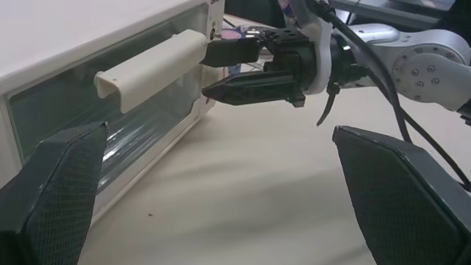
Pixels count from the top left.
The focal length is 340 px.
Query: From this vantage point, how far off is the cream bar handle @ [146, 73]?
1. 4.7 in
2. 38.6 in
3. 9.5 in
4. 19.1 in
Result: 3
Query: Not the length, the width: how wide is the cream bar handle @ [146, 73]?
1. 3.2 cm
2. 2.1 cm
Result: 1
